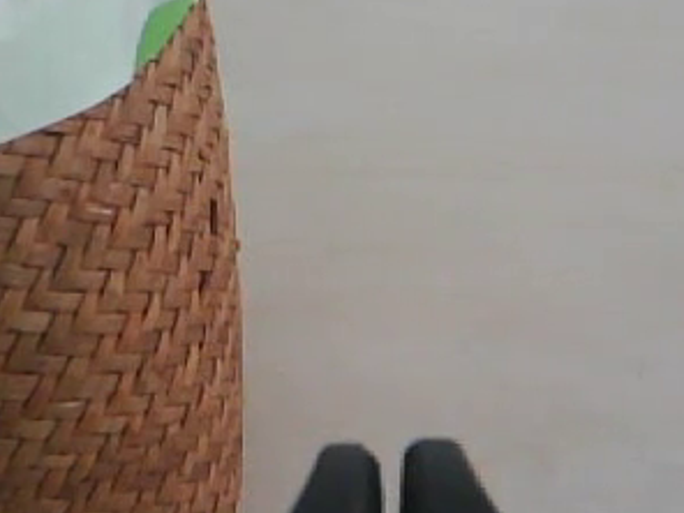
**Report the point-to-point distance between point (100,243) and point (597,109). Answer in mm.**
311

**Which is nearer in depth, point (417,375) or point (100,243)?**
point (100,243)

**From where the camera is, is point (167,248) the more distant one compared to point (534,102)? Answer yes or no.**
no

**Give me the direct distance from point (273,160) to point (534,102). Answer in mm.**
118

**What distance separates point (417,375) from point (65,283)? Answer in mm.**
172

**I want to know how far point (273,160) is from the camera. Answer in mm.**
487

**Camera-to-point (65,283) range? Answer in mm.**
226

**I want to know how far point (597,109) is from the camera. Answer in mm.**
489

